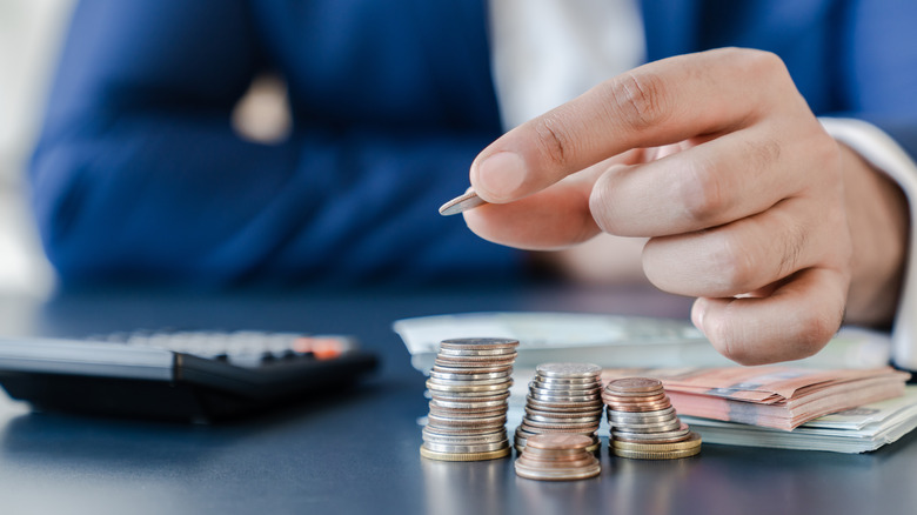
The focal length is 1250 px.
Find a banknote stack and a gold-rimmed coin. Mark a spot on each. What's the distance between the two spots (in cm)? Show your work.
Banknote stack: at (772, 392), depth ≈ 38.4 cm
Gold-rimmed coin: at (660, 447), depth ≈ 37.1 cm
Difference in the image plane ≈ 4.0 cm
Depth difference = 38.4 - 37.1 = 1.3 cm
Total distance = √(difference in the image plane² + depth difference²) = √(4.0² + 1.3²) = 4.2 cm
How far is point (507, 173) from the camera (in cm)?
41.0
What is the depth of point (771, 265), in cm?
41.8
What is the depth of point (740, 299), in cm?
42.4
